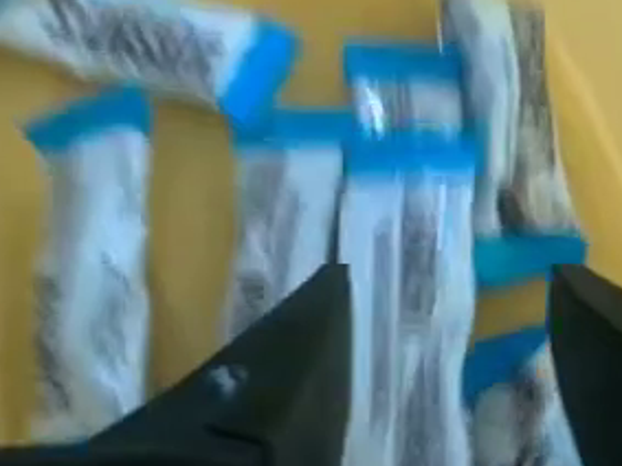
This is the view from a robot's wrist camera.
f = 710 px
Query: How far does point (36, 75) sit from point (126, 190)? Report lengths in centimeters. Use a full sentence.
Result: A string stretched from point (126, 190) to point (36, 75) would measure 6.1 cm.
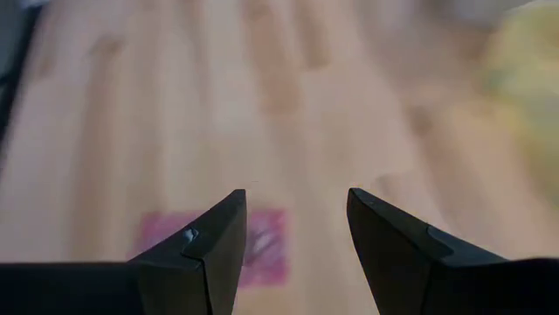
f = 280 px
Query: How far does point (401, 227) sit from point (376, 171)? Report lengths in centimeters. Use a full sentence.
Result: A string stretched from point (376, 171) to point (401, 227) would measure 17.8 cm.
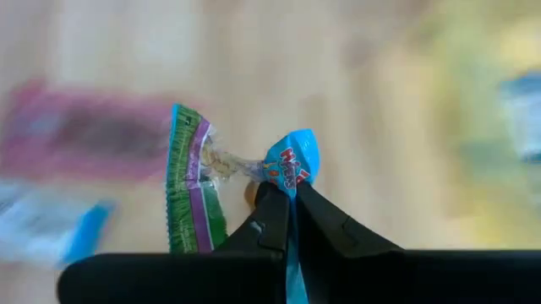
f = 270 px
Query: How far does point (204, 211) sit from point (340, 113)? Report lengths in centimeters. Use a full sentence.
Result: A string stretched from point (340, 113) to point (204, 211) would measure 14.5 cm.
